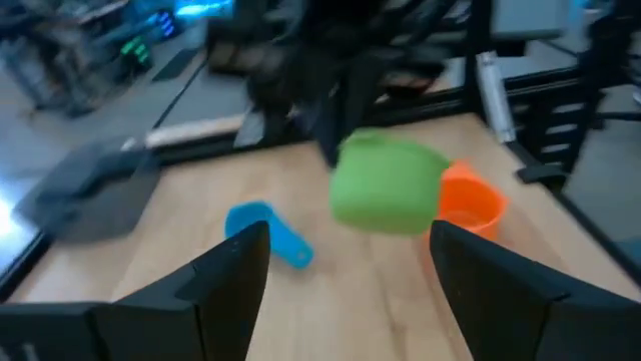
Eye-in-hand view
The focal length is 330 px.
[request] Is the light blue cup at 290,246 to your left, gripper-wise?
1: No
2: Yes
[reply] 2
[request] Side of the orange cup at 473,206 with respect to the end effector: left or right?
1: right
2: left
[reply] 1
[request] Along the tool's pointing axis, how far past the tip is the light blue cup at 290,246?
1: 343 millimeters
2: 235 millimeters
[reply] 2
[request] Vertical offset of the light blue cup at 290,246 w.r.t. gripper axis, tool frame.
1: up: 142 millimeters
2: down: 142 millimeters
[reply] 2
